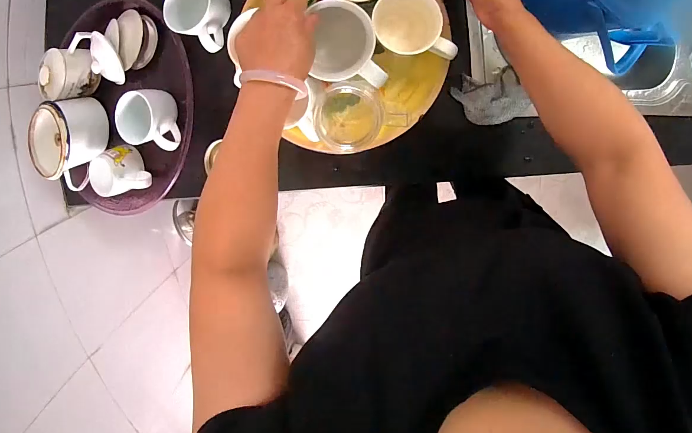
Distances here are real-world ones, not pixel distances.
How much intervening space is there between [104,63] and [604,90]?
0.653m

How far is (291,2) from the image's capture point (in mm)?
311

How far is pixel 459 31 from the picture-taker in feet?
1.403

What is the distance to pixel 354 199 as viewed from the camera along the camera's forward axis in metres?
1.305

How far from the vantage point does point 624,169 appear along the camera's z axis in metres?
0.229

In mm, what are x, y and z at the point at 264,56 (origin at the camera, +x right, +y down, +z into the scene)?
(-81, -151, 317)

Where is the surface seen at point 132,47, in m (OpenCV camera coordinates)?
(-0.350, -0.255, 0.458)

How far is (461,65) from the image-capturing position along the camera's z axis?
445 mm

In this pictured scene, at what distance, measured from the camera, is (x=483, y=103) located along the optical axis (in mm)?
427

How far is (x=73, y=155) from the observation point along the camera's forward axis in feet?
1.544

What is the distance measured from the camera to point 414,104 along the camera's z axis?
463 millimetres

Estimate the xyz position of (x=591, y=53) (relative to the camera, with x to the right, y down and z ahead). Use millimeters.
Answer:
(458, -301, 516)

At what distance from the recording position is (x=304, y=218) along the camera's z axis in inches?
53.11
